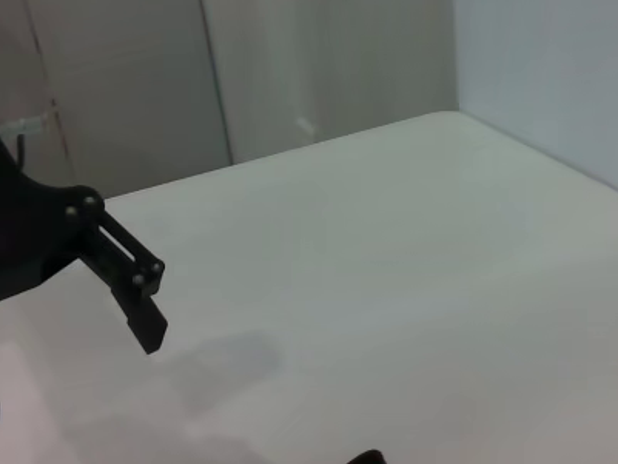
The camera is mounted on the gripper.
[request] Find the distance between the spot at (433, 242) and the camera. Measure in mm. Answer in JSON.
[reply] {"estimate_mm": 656}
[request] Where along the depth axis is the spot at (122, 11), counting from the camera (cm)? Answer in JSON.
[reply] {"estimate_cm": 186.2}
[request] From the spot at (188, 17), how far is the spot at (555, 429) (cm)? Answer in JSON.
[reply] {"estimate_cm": 158.1}
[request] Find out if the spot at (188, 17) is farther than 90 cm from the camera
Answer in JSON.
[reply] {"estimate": true}
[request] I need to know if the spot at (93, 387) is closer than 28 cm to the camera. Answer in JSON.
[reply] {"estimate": false}
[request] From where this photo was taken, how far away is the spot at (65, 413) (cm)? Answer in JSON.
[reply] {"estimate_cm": 53.7}
